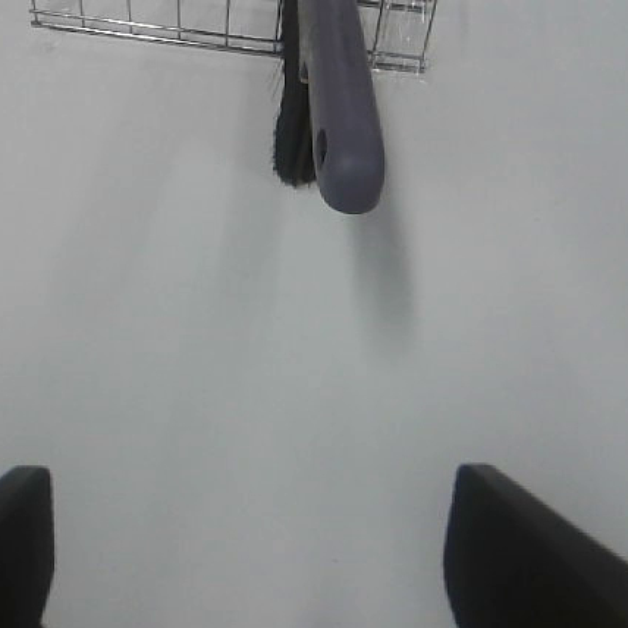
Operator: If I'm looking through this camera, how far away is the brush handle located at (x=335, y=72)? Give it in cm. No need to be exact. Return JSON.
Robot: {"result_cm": 33}
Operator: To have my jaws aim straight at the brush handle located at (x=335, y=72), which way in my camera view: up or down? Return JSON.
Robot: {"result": "up"}
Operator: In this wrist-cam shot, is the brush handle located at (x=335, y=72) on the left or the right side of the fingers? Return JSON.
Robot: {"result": "right"}
